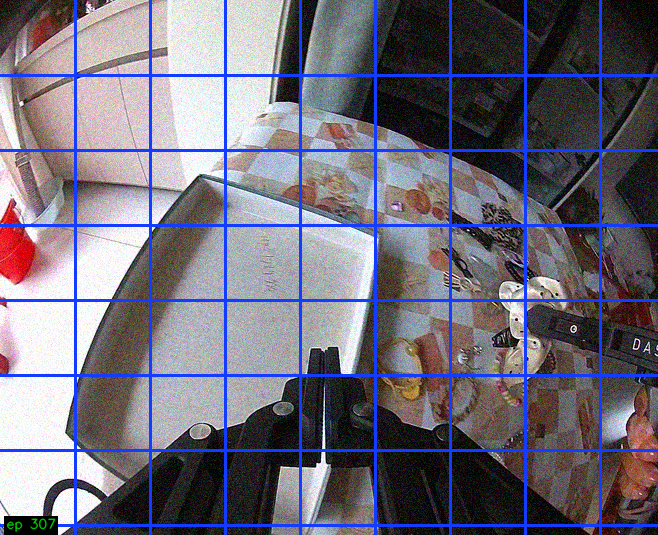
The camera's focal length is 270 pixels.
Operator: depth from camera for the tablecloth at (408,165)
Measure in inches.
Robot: 16.5 inches.
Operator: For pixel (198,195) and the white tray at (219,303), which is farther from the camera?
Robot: Pixel (198,195).
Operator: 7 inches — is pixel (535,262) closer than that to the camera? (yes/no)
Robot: No.
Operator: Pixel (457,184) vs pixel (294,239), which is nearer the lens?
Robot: Pixel (294,239).
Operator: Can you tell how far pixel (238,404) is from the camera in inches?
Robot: 7.3 inches.
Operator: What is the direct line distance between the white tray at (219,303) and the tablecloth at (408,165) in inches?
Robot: 14.5 inches.
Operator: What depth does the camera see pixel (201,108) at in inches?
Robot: 19.4 inches.
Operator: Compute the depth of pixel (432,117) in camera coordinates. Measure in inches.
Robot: 30.5 inches.
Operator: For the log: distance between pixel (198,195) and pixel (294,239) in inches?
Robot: 4.8 inches.
